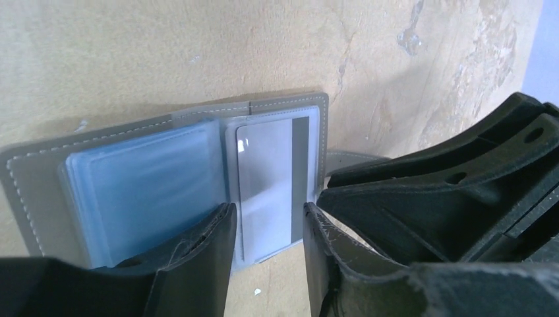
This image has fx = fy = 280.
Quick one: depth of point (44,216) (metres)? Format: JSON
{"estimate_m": 0.109}
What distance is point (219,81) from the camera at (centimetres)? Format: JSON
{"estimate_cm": 14.0}
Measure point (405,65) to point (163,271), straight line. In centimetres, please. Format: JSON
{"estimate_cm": 24.1}
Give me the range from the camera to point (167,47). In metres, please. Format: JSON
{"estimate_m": 0.121}
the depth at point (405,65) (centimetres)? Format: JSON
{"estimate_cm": 23.6}
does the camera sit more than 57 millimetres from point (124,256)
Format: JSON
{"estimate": true}
